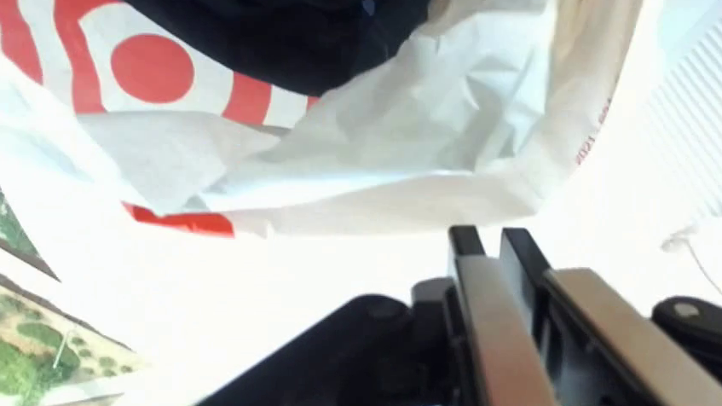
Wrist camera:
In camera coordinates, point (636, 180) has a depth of 443 millimetres.
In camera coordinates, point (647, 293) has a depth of 408 millimetres.
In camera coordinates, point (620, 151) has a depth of 464 millimetres.
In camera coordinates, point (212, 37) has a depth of 337 millimetres.
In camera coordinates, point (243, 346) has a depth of 698 millimetres.
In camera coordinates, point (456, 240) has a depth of 160 millimetres.
